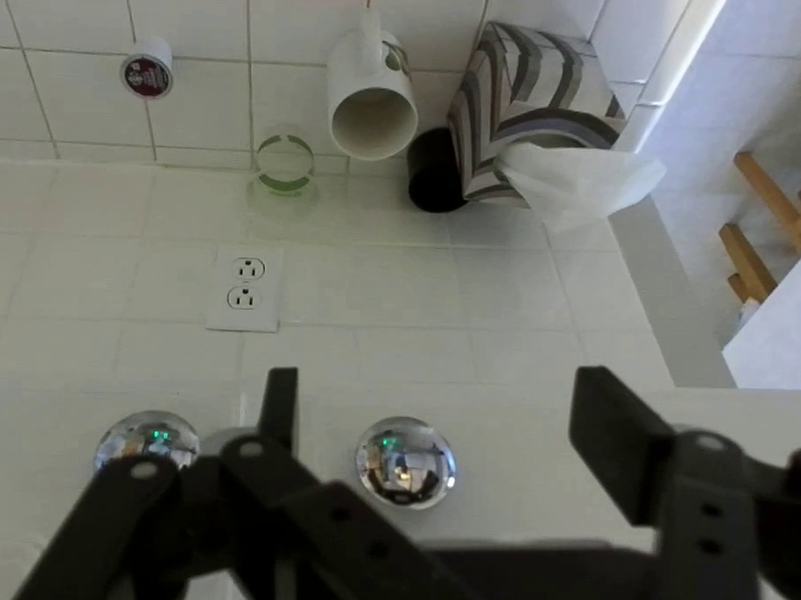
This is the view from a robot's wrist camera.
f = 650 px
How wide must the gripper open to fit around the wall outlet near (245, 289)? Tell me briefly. Around 7.2 centimetres across.
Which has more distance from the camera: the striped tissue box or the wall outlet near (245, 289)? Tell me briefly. It's the wall outlet.
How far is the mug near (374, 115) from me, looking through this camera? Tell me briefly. Roughly 61.1 centimetres.
